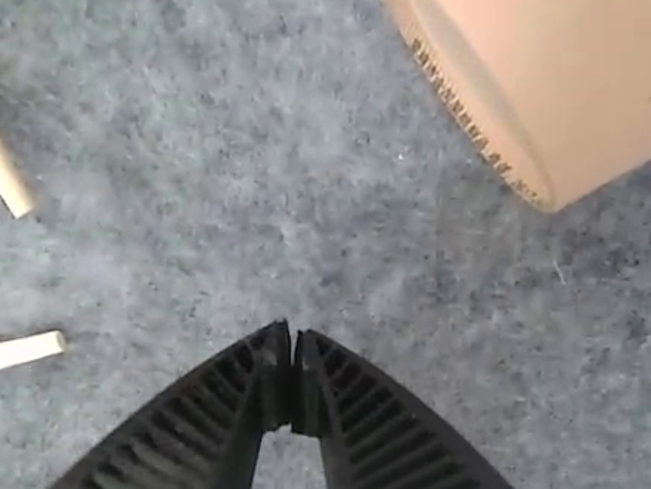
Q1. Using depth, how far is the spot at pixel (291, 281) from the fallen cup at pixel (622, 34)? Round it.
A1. Straight line: 3 in.

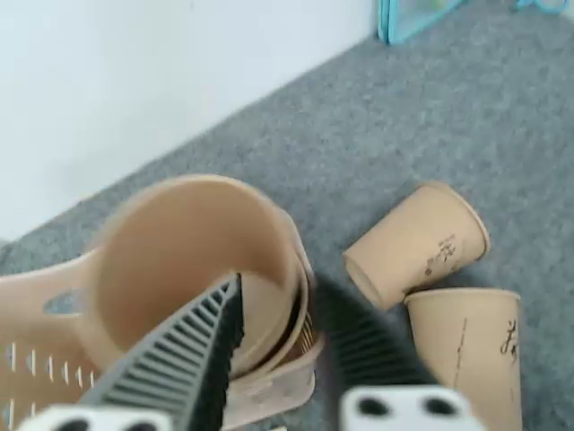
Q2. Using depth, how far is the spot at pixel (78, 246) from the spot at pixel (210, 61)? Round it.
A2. Straight line: 8 in.

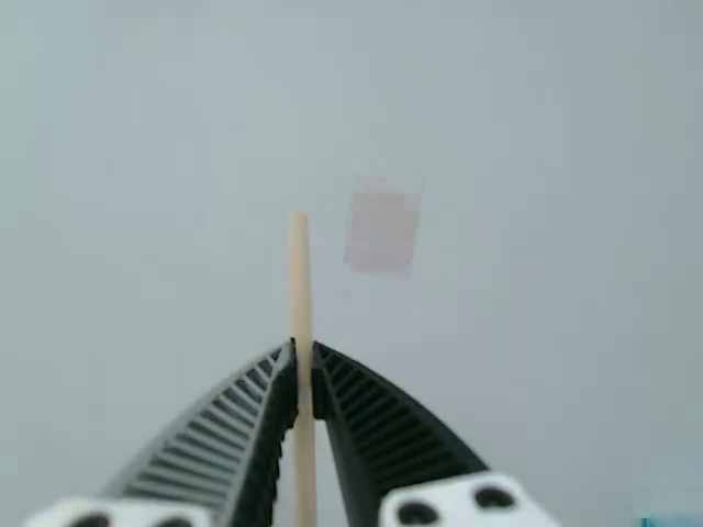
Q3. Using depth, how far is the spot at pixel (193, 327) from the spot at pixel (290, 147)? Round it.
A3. Straight line: 6 in.

